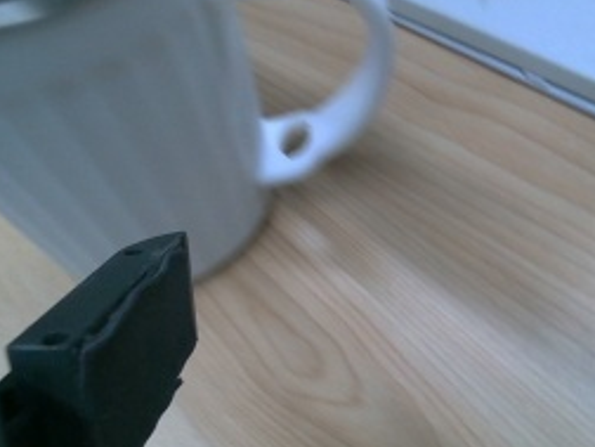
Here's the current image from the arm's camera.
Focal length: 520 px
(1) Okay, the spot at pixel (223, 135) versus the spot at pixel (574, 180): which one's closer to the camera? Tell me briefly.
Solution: Should be the spot at pixel (223, 135).
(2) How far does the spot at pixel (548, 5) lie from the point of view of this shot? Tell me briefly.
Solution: About 0.221 meters from the camera.
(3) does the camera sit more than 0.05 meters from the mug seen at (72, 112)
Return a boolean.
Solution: true
